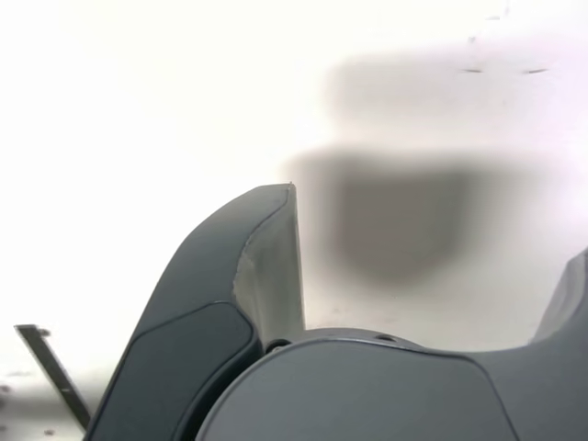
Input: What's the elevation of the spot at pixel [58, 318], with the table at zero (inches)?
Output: 0.0 in
